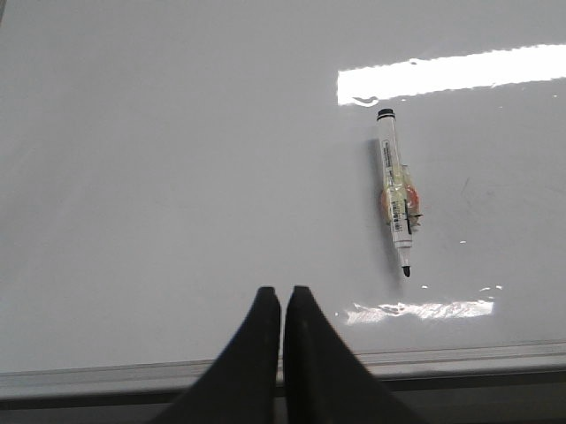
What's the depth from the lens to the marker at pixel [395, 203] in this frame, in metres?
0.337m.
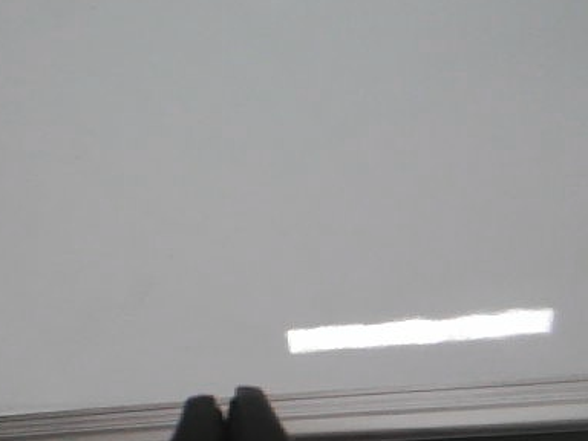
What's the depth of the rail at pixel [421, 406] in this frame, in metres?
0.310m.
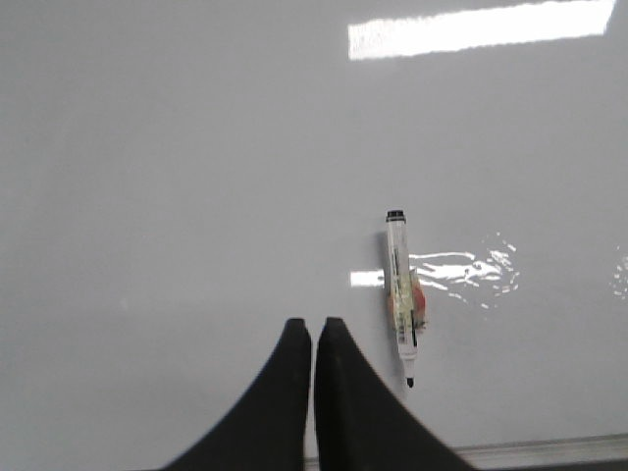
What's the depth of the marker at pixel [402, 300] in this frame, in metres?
0.374m.
